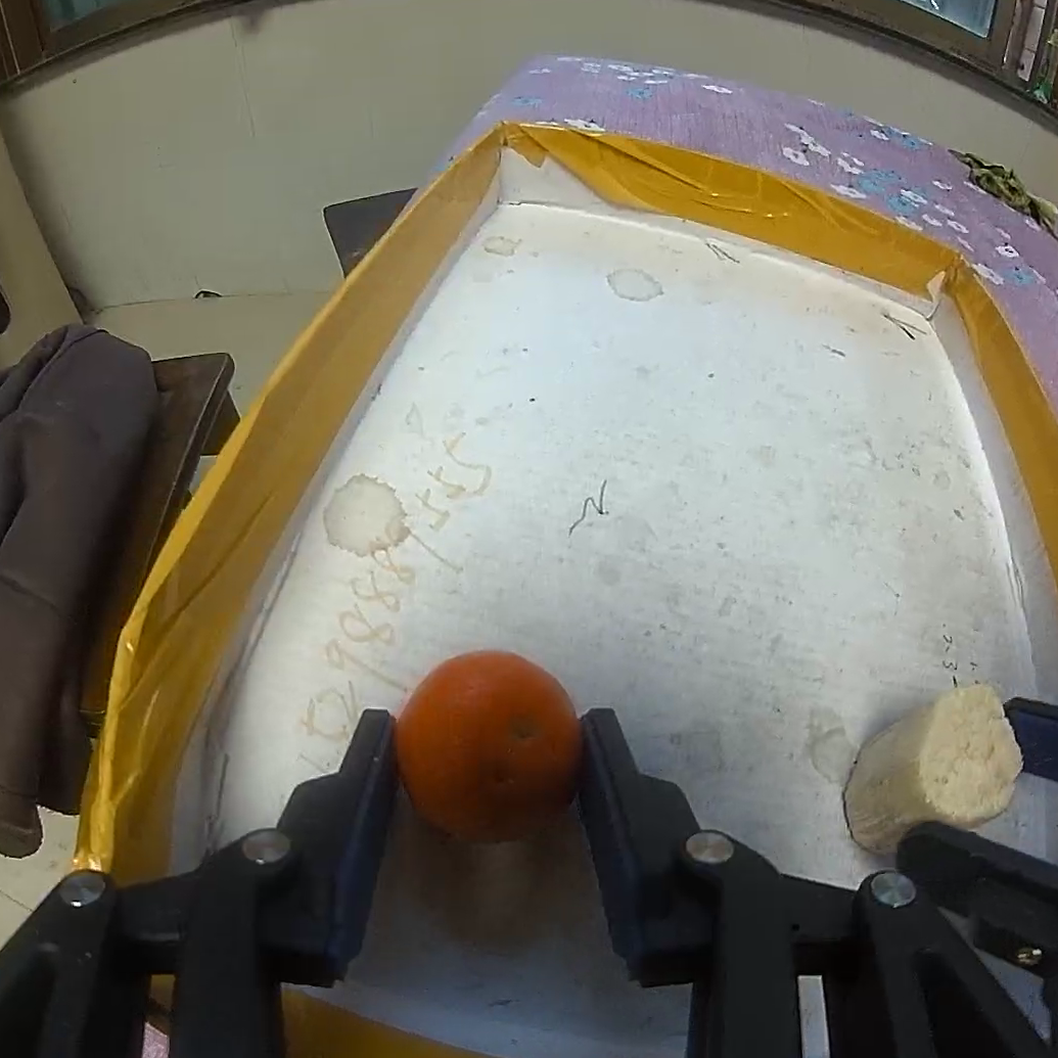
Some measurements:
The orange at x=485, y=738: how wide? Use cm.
3.2 cm.
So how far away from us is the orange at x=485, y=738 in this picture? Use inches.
3.9 in.
